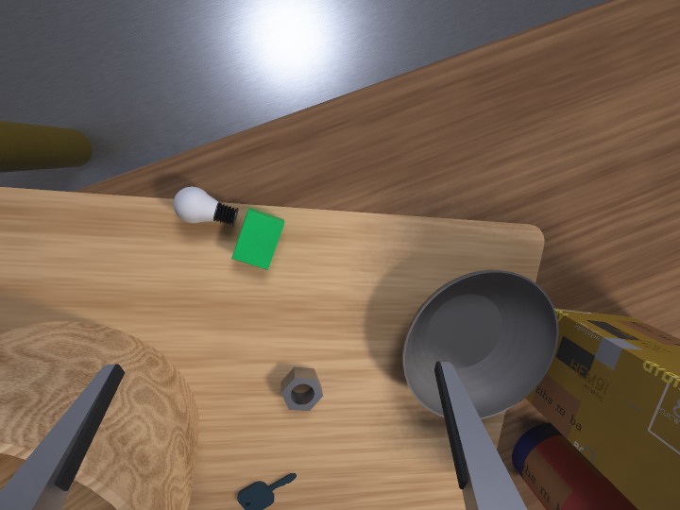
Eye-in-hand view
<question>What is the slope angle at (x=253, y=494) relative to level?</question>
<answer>0°</answer>
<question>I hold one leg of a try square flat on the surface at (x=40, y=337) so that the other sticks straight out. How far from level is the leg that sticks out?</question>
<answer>6°</answer>
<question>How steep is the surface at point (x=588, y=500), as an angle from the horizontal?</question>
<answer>90°</answer>
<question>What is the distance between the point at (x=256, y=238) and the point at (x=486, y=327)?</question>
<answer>184 mm</answer>
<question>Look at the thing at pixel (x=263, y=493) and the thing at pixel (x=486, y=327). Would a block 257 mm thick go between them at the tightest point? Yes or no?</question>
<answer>No</answer>
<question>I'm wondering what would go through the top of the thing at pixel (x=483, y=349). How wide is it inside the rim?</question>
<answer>111 mm</answer>
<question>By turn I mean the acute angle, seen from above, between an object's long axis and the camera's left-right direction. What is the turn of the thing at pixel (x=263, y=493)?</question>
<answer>28°</answer>
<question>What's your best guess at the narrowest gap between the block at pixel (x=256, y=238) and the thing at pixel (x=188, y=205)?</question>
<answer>5 mm</answer>
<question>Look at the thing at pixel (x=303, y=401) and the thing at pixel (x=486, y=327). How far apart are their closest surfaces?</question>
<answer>59 mm</answer>
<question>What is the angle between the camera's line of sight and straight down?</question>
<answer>18°</answer>
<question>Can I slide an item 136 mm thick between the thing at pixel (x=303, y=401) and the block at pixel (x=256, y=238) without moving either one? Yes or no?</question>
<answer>No</answer>
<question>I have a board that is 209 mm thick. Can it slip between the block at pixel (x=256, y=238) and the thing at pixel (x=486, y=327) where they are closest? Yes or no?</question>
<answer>No</answer>
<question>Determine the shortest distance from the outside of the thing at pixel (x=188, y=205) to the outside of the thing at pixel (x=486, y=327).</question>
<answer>128 mm</answer>
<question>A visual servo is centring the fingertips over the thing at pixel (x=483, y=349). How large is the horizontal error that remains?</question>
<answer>155 mm</answer>
